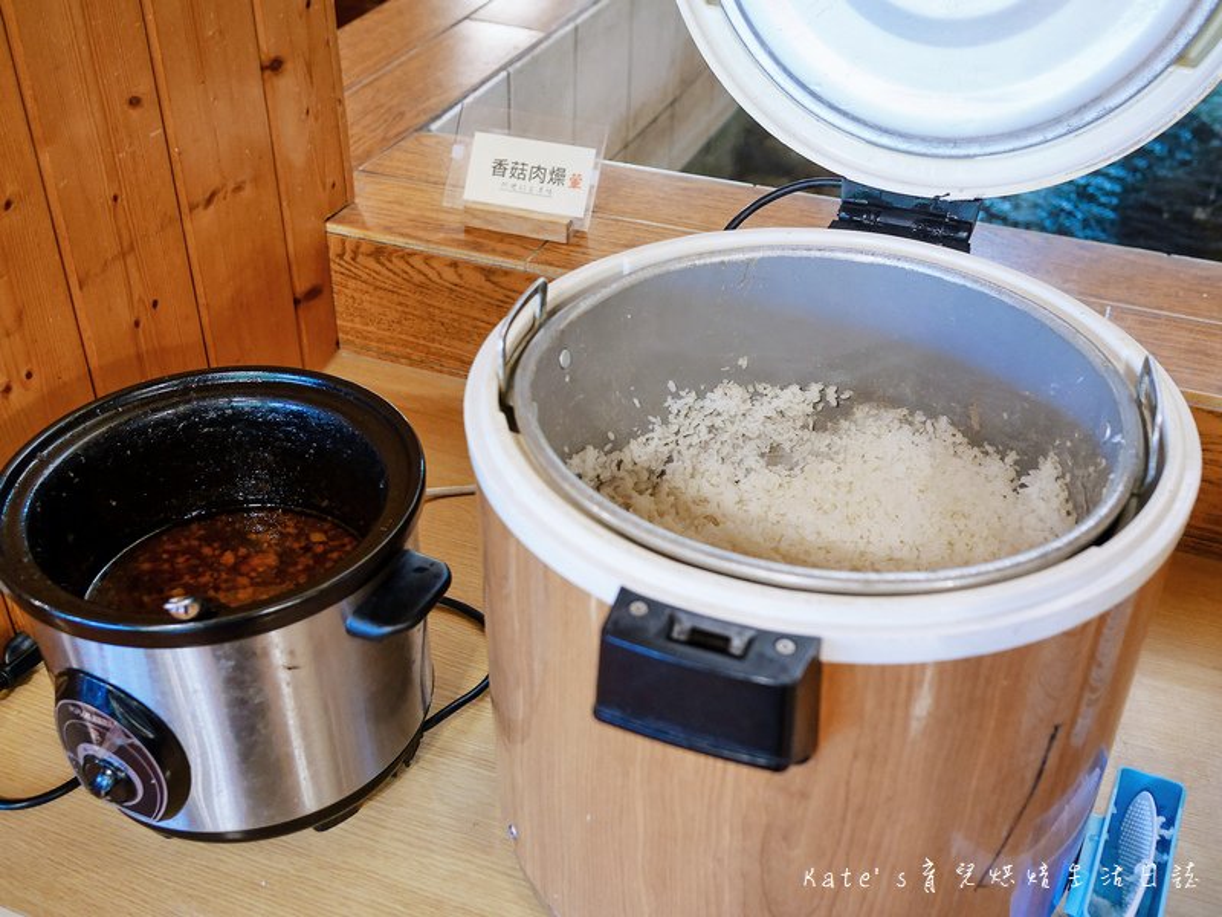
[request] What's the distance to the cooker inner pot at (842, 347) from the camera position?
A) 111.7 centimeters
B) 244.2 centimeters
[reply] A) 111.7 centimeters
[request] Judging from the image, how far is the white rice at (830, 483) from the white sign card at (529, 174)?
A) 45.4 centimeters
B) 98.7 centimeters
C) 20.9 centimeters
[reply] A) 45.4 centimeters
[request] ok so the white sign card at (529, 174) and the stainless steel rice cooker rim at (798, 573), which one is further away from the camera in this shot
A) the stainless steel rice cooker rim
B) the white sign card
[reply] B) the white sign card
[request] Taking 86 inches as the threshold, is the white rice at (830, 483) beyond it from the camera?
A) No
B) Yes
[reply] A) No
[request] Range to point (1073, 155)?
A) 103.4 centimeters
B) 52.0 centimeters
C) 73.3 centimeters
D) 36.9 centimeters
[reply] A) 103.4 centimeters
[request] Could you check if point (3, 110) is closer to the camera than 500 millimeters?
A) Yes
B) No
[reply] B) No
